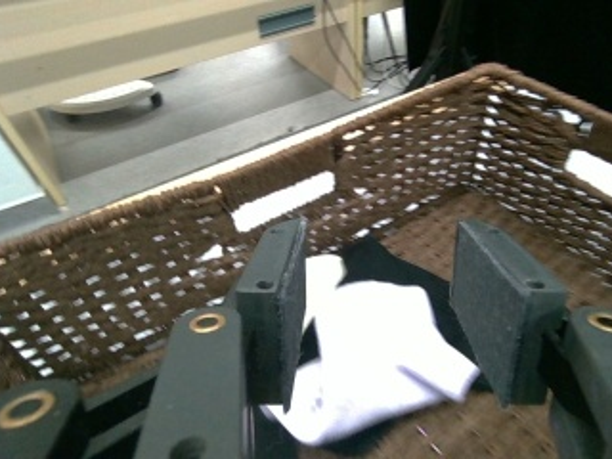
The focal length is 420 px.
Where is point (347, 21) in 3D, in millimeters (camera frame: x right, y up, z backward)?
(151, 755, -1498)

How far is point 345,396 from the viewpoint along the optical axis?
20.8 cm

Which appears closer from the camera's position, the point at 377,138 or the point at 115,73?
the point at 377,138

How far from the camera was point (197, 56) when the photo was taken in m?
1.345

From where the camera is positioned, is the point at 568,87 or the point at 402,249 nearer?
the point at 402,249

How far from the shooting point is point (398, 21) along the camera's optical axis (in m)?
1.693

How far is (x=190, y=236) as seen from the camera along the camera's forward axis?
10.43 inches

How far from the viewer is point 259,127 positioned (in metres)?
1.626

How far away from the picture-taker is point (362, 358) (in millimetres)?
224

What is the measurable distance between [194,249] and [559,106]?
0.264 m

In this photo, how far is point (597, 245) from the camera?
0.286 m

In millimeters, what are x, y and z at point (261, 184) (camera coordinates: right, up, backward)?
(-28, 29, -269)

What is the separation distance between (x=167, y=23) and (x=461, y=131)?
1182mm

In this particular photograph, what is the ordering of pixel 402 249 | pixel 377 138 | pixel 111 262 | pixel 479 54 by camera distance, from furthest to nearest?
1. pixel 479 54
2. pixel 402 249
3. pixel 377 138
4. pixel 111 262

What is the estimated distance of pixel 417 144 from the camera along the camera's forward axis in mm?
317

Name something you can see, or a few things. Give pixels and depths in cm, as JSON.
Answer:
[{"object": "pale cloth", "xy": [381, 360], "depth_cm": 22.4}, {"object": "woven walls", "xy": [104, 278], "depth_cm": 25.3}, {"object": "black cloth", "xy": [375, 261], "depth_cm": 27.1}]

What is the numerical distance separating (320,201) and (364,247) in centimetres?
4.9

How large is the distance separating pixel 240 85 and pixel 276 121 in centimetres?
36.9
